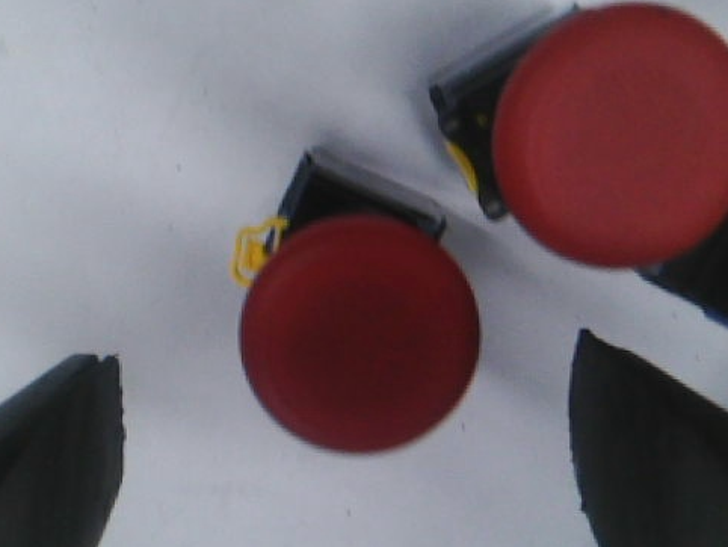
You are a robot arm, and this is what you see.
From the viewpoint of this photo, the surface at x=468, y=74 is 157 millimeters away.
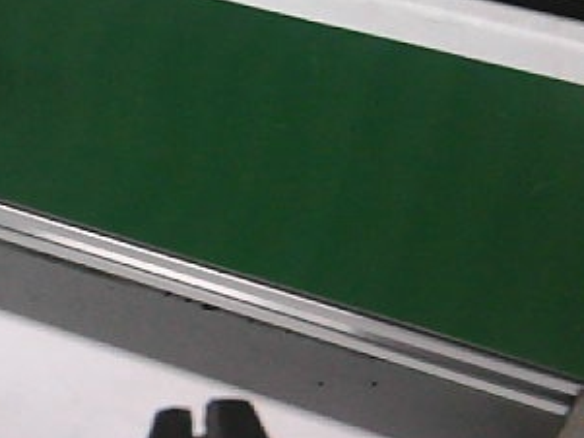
From the viewpoint of this photo, the surface at x=286, y=113 is 389 millimeters away.
